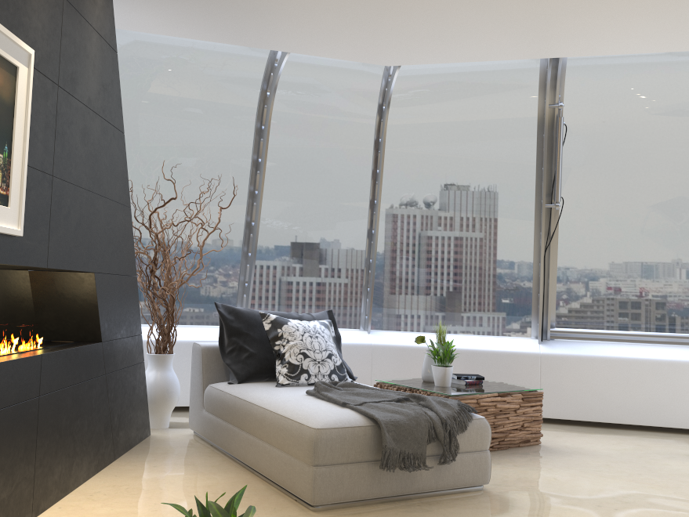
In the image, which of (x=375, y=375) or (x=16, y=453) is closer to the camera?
(x=16, y=453)

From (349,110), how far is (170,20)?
7.40 ft

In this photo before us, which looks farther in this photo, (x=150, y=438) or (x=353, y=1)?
(x=150, y=438)

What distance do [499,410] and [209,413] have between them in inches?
82.0

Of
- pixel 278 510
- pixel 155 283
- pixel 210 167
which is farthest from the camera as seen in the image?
pixel 210 167

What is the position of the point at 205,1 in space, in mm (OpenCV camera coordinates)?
(-874, -1622, 4340)

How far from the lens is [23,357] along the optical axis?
9.90ft

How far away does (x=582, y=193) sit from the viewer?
644 cm

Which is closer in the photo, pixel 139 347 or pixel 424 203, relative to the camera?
pixel 139 347

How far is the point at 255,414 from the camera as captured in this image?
4.12 m

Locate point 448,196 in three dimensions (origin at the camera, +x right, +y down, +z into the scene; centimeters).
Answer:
(100, -60, 672)

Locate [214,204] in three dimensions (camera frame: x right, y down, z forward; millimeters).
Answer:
(-1209, -499, 6423)

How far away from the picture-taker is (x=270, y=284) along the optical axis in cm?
679

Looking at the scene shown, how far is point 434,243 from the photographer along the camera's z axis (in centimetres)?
686

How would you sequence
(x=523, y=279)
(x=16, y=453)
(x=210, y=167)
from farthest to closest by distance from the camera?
(x=523, y=279) > (x=210, y=167) > (x=16, y=453)

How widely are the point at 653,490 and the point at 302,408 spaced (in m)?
2.14

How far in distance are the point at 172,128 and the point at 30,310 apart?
8.81 ft

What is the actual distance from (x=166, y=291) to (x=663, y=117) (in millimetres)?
4488

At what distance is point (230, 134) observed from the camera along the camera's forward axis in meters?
6.30

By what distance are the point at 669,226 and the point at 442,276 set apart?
82.1 inches

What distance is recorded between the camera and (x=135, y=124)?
19.8ft

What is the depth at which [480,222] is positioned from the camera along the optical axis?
671cm

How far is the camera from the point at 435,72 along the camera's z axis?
6279 mm
